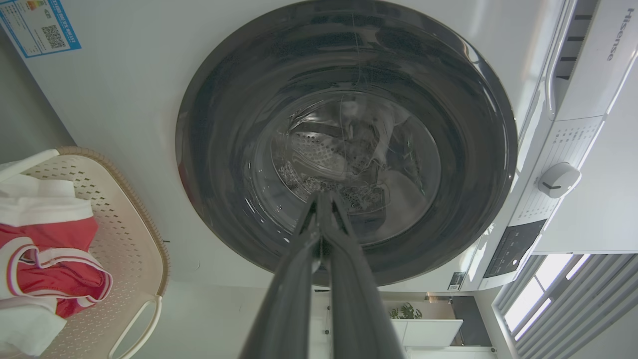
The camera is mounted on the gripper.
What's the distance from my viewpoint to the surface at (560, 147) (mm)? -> approximately 350 mm
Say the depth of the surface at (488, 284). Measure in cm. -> approximately 55.0 cm
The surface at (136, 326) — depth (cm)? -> approximately 39.6 cm
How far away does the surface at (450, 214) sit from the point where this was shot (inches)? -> approximately 15.0 in
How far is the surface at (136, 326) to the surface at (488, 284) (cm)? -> approximately 71.7 cm
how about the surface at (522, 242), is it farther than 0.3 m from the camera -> yes
